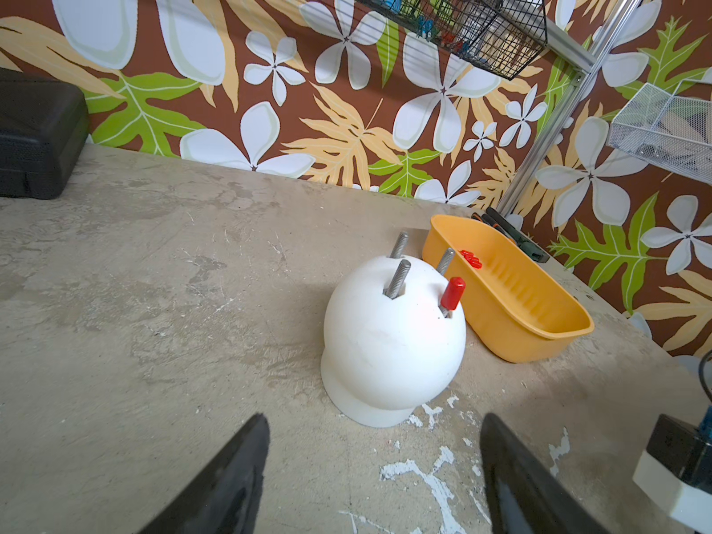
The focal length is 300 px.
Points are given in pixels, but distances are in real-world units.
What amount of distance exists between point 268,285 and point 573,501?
31.1cm

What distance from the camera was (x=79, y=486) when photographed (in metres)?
0.178

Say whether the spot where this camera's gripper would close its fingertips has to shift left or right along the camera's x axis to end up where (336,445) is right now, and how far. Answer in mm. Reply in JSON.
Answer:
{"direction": "left", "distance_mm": 21}

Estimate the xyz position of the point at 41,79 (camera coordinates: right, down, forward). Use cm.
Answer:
(-38.1, -21.5, 39.2)

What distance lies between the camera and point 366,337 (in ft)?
0.667

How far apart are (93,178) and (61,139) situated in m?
0.059

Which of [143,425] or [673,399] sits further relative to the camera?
[673,399]

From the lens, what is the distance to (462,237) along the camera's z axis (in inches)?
20.61

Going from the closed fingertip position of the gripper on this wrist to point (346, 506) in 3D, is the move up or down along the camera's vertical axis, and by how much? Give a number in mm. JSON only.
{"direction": "down", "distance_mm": 101}

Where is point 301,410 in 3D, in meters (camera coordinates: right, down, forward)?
(-0.042, 0.107, 0.244)

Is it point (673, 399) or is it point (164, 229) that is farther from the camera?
point (673, 399)

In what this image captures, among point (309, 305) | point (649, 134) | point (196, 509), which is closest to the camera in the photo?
point (196, 509)

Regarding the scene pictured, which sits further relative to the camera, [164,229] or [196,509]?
[164,229]

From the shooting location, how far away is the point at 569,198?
0.746 meters

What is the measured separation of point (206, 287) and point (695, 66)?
93.5cm

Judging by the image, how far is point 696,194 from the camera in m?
0.535

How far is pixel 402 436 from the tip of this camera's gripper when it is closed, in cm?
17.9

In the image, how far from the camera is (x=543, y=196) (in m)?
0.810

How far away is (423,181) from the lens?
2.437 feet

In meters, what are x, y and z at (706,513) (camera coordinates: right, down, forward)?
(0.191, 0.126, 0.150)

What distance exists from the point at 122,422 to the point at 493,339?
1.149 feet

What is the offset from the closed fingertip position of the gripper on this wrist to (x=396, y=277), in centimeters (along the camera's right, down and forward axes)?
(2.1, -4.2, 10.8)

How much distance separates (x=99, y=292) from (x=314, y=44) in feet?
1.475

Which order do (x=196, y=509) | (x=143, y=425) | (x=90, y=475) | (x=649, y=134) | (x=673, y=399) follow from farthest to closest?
(x=649, y=134) > (x=673, y=399) > (x=143, y=425) > (x=90, y=475) > (x=196, y=509)

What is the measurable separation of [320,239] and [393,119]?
1.095 ft

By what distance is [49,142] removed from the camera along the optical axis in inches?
12.14

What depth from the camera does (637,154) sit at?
21.69 inches
